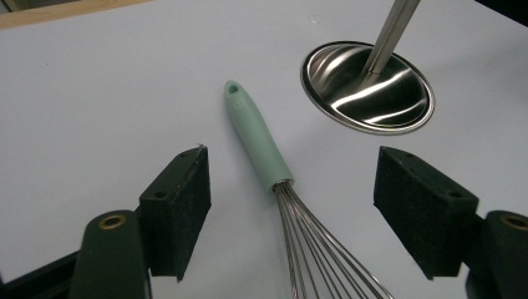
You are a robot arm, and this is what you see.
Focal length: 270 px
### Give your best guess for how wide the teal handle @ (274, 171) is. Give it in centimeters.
roughly 2.2 centimeters

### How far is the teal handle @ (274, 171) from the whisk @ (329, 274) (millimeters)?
Around 78 millimeters, point to point.

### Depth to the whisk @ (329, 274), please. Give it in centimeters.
I'd say 17.9 centimeters.

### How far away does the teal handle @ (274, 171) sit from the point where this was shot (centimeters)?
Estimated at 19.2 centimeters.

